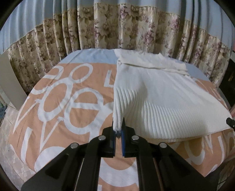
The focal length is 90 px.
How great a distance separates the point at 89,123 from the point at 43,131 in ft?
0.426

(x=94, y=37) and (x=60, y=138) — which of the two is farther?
(x=94, y=37)

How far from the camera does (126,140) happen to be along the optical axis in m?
0.078

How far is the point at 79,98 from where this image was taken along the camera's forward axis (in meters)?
0.247

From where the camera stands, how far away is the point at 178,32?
0.525 m

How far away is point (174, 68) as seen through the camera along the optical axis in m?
0.340

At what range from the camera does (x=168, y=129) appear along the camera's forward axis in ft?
0.447

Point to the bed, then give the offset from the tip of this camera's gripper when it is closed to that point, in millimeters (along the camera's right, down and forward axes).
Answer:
(61, 103), offset (-166, -15, 100)

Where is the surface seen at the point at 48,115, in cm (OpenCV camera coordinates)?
(-19.6, 5.4, 19.5)

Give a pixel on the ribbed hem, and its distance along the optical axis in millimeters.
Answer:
(161,117), 153 millimeters

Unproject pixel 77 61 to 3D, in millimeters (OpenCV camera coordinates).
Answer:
(-214, -188, 425)

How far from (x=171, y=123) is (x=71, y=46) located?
0.939 meters

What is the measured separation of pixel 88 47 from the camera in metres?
0.764

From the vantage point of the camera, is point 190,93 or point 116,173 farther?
point 190,93

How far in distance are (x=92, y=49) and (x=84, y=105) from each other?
487 millimetres

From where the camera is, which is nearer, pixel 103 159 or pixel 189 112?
pixel 103 159

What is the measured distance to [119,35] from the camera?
67.5 centimetres

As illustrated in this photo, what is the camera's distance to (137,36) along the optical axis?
27.14 inches

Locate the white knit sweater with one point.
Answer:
(158, 94)

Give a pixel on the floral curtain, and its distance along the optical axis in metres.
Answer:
[103, 32], 0.612 metres

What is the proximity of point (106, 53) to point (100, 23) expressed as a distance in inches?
13.16
